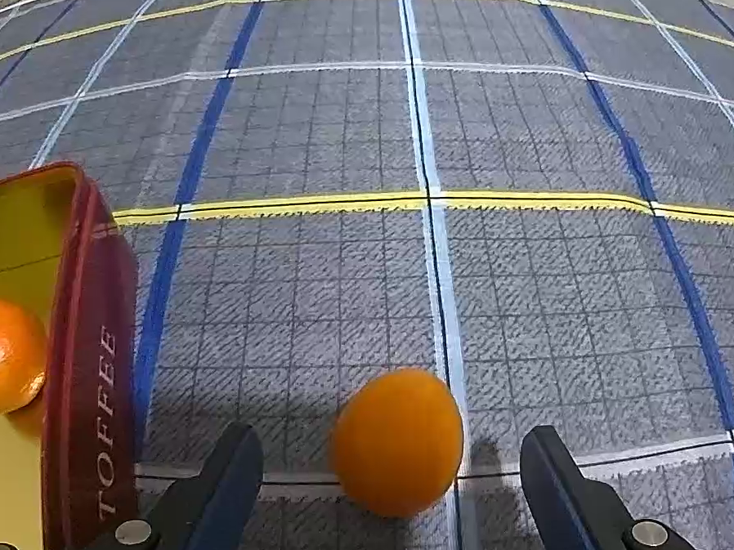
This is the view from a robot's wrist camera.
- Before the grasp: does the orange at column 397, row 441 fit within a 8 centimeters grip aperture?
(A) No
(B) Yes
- (B)
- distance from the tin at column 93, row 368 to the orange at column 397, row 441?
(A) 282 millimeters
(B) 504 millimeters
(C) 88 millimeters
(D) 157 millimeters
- (C)
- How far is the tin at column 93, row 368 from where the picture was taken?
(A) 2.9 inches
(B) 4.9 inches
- (B)
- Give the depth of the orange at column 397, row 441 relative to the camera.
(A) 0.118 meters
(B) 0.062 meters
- (A)
